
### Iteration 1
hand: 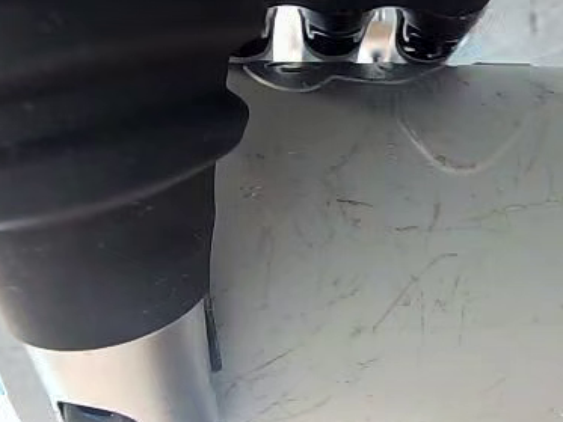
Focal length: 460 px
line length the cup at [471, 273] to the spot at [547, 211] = 2 cm

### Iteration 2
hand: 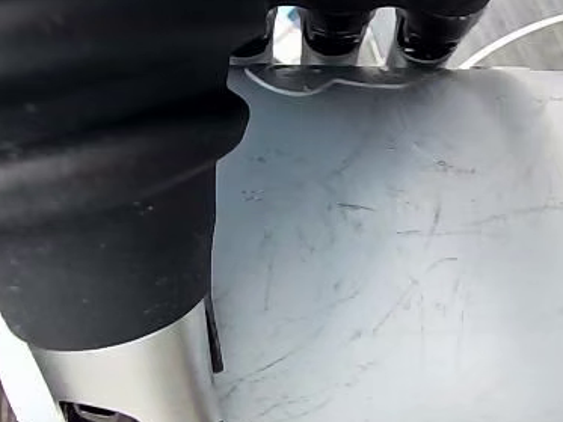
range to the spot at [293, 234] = 8 cm
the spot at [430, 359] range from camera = 8 cm
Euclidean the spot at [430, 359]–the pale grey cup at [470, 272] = 2 cm
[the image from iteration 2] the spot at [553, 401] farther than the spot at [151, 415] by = 2 cm
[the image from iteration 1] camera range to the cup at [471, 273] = 8 cm
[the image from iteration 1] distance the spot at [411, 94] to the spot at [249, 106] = 3 cm
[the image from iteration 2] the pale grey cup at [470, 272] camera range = 8 cm
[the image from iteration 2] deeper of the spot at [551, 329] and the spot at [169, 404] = the spot at [551, 329]
